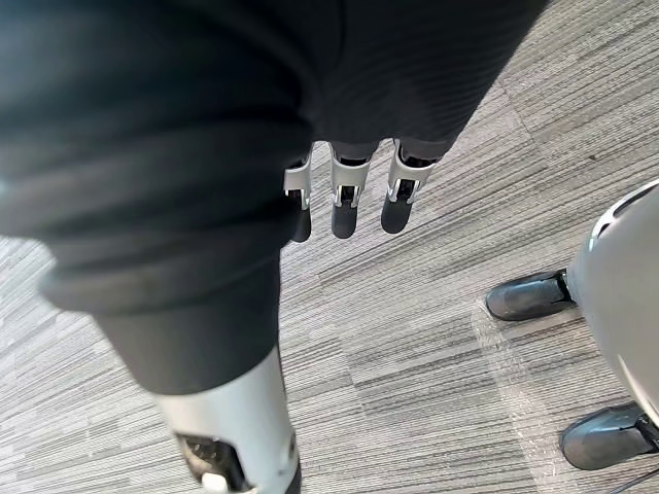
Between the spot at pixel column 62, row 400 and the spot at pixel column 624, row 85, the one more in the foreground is the spot at pixel column 624, row 85.
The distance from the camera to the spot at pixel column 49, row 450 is one hundred twenty-one centimetres.
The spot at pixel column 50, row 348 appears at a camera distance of one hundred twenty-eight centimetres.
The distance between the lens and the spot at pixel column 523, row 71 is fifty-seven centimetres.
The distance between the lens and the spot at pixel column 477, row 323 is fifty-five centimetres.
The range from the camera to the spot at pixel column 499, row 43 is six centimetres.
